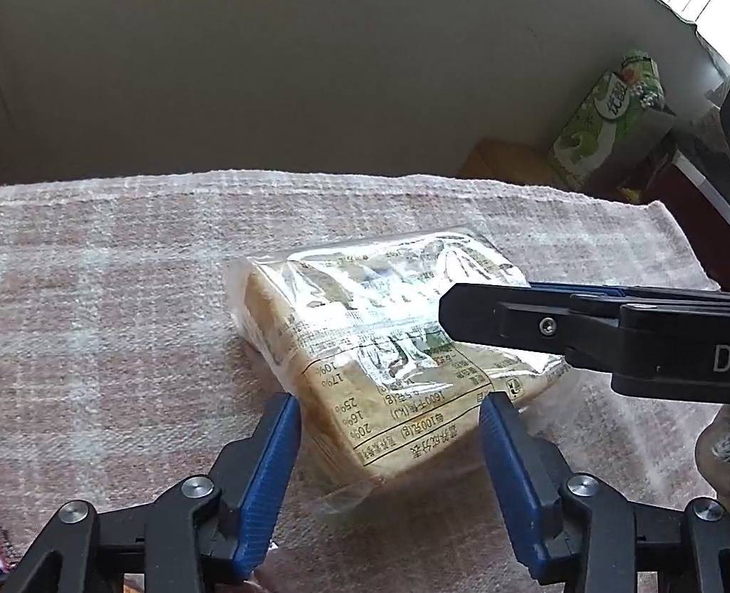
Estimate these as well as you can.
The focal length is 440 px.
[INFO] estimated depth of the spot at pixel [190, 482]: 7.8 cm.
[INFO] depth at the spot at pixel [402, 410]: 12.3 cm.
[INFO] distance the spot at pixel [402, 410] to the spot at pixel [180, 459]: 7.5 cm.
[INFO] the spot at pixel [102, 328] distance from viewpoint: 14.2 cm.
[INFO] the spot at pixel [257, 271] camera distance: 13.7 cm.
